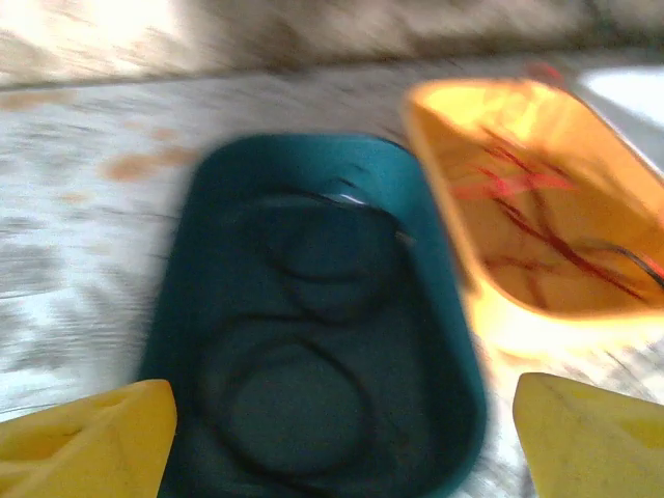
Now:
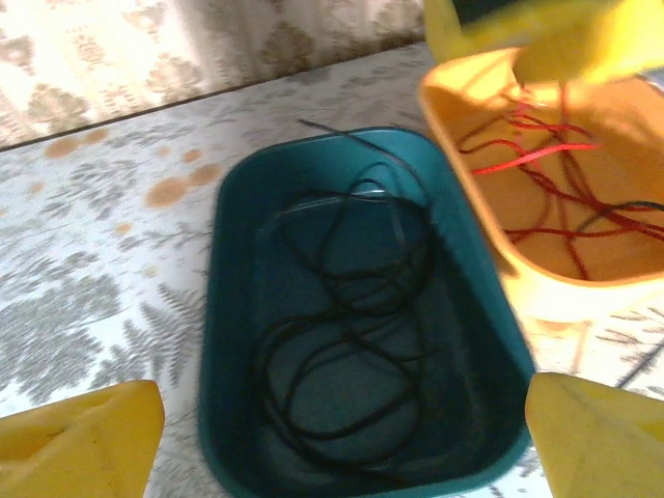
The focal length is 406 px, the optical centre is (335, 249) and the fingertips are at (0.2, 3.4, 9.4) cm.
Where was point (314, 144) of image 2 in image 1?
[297, 141]
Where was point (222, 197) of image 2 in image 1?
[193, 180]
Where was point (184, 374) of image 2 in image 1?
[122, 364]
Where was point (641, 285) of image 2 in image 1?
[597, 324]
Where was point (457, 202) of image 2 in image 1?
[429, 219]
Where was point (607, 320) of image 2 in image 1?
[561, 354]
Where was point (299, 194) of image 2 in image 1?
[271, 188]
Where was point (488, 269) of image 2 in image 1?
[452, 290]
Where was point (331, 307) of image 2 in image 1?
[290, 308]
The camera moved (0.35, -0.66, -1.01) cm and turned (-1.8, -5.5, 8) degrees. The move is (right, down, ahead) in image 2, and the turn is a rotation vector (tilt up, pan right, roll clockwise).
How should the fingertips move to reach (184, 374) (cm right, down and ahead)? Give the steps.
Match in image 1: (122, 364)
Lens distortion: small
With the camera's turn undone = (122, 364) rotated by (1.8, 5.5, -8) degrees = (187, 370)
Parallax in y = 370 - 374 = -4 px, too small to triangulate
Estimated depth ≈ 27.7 cm
Right of the camera = (x - centre x) · depth / focal length = (184 - 335) · 27.7 / 406 = -10.3 cm
Down from the camera = (y - centre y) · depth / focal length = (374 - 249) · 27.7 / 406 = 8.5 cm
Offset = (right, down, depth) - fingertips = (-10.3, 8.5, 27.7) - (0.2, 3.4, 9.4) = (-10.5, 5.1, 18.3) cm
Is that point where the fingertips would close? no
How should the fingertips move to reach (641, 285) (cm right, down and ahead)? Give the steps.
Match in image 1: (597, 324)
Lens distortion: small
With the camera's turn undone = (597, 324) rotated by (1.8, 5.5, -8) degrees = (663, 273)
Parallax in x = 663 - 641 = 22 px
Pixels from centre = 663 - 335 = 328 px
Depth = (focal length · move right - pixels from centre · move ahead) / parallax = (406 · 0.35 - 328 · (-1.01)) / 22 = (142.1 - (-331.28)) / 22 = 473.38 / 22 = 21.5 cm
Right of the camera ≈ 16.5 cm
Down from the camera ≈ 1.9 cm
Offset = (right, down, depth) - fingertips = (16.5, 1.9, 21.5) - (0.2, 3.4, 9.4) = (16.3, -1.5, 12.1) cm
Is that point where the fingertips would close? no
